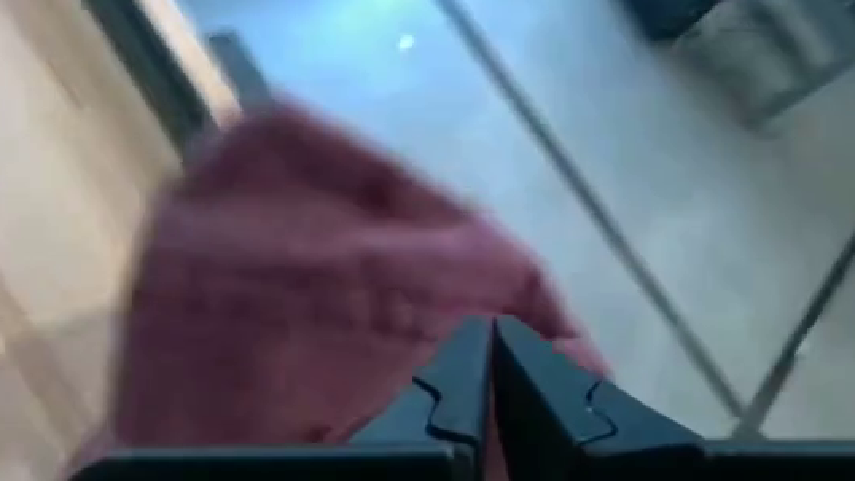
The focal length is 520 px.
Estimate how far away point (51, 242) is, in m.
0.22
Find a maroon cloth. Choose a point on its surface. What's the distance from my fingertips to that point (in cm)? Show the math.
Where the fingertips would meet: pixel (494, 336), depth ≈ 10.9 cm
Maroon cloth: pixel (316, 269), depth ≈ 13.8 cm
Forward = object depth - fingertip depth = 13.8 - 10.9 = 2.9 cm
Right of the fingertips ≈ -4.5 cm
Down from the fingertips ≈ -1.3 cm
Straight-line distance = sqrt(forward^2 + right^2 + down^2) = sqrt(2.9^2 + (-4.5)^2 + (-1.3)^2) = 5.5 cm
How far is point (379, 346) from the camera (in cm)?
13.6
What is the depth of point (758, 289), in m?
2.04
